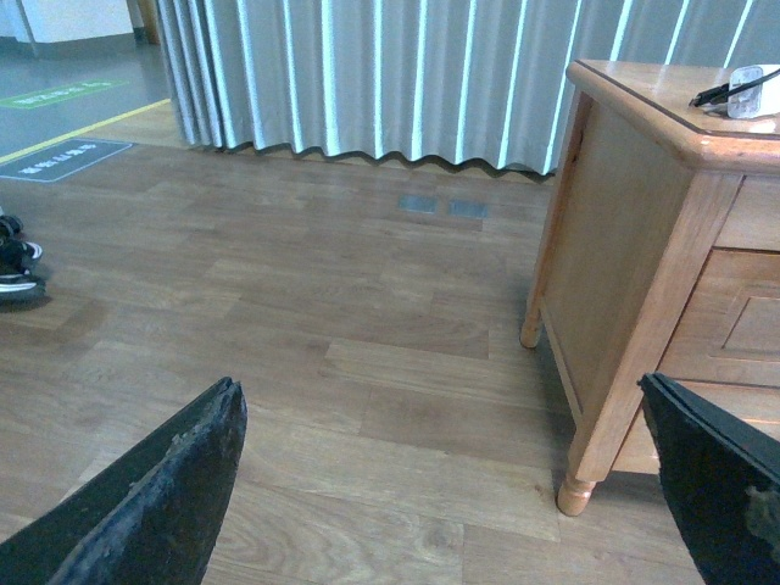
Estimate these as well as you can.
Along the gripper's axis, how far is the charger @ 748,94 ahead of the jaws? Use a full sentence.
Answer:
Looking down the gripper's axis, the fingertips are behind the charger @ 748,94 by 34.6 cm.
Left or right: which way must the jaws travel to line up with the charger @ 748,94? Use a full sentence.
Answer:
Relative to the gripper, the charger @ 748,94 is on the right.
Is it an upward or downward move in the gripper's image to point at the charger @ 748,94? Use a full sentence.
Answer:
In the wrist camera image, pointing straight at the charger @ 748,94 requires the gripper to move up.
